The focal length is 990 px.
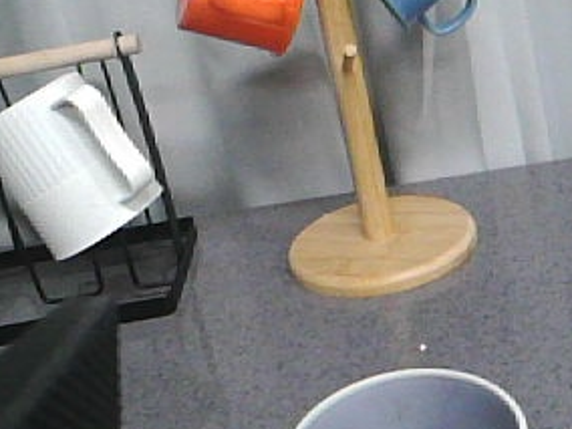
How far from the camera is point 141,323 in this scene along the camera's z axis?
684mm

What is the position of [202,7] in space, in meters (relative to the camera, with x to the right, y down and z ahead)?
(-0.052, -0.128, 0.609)

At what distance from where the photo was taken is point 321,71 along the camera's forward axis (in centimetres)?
77.5

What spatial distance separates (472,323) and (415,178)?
0.24 meters

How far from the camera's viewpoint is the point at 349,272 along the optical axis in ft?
2.17

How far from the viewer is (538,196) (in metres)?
0.73

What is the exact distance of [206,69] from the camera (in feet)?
2.59

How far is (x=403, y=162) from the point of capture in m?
0.80

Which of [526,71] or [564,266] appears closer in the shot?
[564,266]

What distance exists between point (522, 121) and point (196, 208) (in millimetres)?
281

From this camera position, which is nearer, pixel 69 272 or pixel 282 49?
pixel 282 49

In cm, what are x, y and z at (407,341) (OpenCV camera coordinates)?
(7.2, 7.5, 59.0)

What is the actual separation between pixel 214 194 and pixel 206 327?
0.21 meters

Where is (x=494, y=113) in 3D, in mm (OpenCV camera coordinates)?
(165, -79, 773)

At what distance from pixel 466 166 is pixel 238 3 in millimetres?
274

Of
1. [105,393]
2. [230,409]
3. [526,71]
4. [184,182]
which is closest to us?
[105,393]

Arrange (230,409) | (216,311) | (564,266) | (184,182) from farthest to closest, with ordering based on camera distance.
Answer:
(184,182) → (216,311) → (564,266) → (230,409)

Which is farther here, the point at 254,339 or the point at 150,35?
the point at 150,35

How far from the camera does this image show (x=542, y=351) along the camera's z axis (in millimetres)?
547

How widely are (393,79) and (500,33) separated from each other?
3.57 inches

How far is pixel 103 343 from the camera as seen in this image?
4.33 inches

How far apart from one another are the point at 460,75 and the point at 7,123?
0.34 m

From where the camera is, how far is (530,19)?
0.75 meters
